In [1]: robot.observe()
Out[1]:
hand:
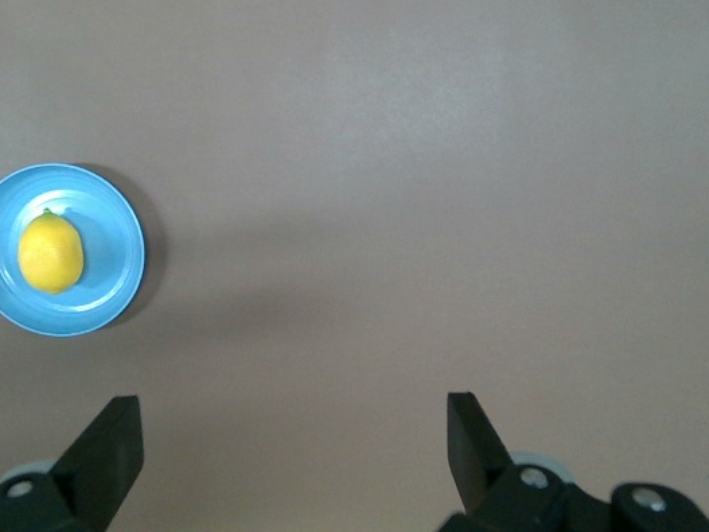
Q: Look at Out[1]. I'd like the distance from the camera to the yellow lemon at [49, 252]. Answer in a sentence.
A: The distance from the camera to the yellow lemon at [49, 252] comes out to 54.7 centimeters.
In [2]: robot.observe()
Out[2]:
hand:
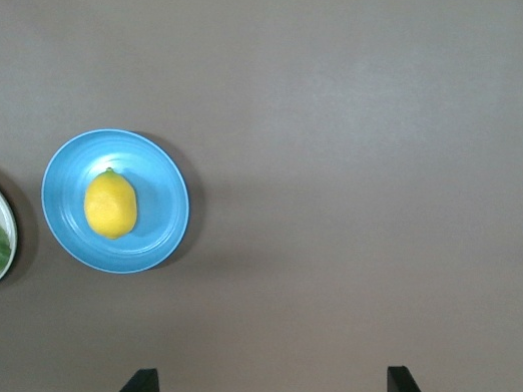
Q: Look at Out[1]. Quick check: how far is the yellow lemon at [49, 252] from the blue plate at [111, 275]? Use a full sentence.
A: Taking depth into account, the yellow lemon at [49, 252] and the blue plate at [111, 275] are 7.7 centimeters apart.
